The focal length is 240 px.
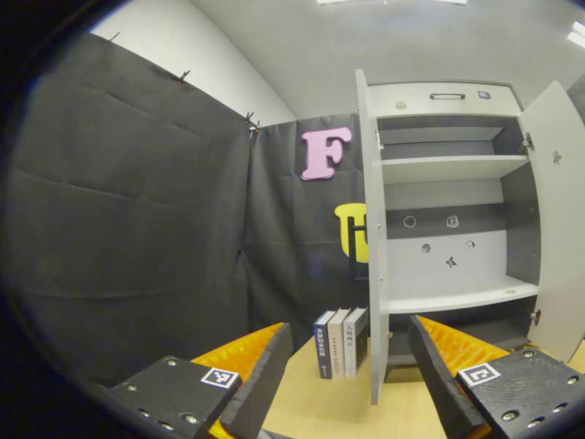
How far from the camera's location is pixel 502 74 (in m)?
1.166

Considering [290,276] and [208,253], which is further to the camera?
[290,276]

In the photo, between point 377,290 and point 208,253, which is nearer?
point 377,290

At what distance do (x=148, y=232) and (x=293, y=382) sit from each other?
0.834 m

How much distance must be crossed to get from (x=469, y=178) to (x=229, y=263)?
125.0 cm

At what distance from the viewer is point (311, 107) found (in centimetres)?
298.2

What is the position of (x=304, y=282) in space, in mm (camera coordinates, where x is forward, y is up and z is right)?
(1252, -401, 57)

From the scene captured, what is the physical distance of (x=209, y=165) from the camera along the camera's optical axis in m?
1.165

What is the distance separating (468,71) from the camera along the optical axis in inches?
54.32

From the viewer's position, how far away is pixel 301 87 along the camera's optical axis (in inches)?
99.06

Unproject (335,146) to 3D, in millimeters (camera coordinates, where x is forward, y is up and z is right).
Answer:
(1252, 475, 233)

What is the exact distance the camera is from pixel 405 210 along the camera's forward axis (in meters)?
0.821

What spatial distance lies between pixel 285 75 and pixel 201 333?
287.9 cm

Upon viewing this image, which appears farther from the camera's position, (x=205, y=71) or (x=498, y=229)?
(x=205, y=71)

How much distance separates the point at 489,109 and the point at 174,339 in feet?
5.165

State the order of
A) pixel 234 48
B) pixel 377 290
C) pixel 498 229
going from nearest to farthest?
1. pixel 377 290
2. pixel 498 229
3. pixel 234 48

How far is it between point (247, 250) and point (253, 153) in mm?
688

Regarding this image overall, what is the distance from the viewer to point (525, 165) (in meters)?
0.441

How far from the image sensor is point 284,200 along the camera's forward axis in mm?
1329

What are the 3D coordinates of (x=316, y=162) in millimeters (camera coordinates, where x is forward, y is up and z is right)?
(1296, 377, 130)

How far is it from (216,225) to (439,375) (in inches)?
47.58

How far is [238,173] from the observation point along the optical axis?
4.563ft

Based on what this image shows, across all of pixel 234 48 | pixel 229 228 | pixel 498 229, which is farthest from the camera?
pixel 234 48
